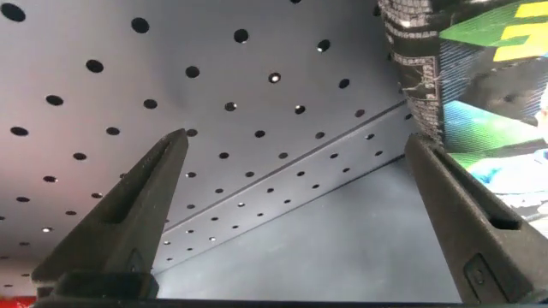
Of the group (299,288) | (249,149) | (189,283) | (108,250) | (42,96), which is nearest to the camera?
(108,250)

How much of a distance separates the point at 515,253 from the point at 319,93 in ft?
0.317

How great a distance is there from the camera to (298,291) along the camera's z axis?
0.191 metres

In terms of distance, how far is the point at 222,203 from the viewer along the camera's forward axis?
0.640ft

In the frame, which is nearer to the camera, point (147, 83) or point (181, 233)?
point (147, 83)

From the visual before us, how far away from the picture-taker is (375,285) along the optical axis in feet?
0.550

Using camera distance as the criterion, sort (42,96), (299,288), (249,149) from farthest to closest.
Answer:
(299,288)
(249,149)
(42,96)

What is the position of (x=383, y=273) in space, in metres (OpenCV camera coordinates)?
(0.066, 0.070, 0.168)

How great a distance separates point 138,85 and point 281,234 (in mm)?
151

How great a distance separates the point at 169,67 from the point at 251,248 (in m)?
0.161

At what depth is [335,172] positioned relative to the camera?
0.638 feet

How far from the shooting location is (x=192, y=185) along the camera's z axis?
0.568 feet

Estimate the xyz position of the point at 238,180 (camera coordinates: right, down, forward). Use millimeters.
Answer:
(-22, 14, 179)

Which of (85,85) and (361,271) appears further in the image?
(361,271)

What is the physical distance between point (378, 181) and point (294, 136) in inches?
3.12

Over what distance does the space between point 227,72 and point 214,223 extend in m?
0.132

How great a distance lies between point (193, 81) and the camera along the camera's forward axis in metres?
0.118

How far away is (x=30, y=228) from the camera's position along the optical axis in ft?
0.561

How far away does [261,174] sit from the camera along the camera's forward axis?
0.179 meters

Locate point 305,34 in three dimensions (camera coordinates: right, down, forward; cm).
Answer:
(1.3, -5.0, 11.3)

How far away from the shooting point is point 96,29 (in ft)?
0.310

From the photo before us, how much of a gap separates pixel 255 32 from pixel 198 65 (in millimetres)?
27

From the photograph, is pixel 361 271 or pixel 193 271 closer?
pixel 361 271
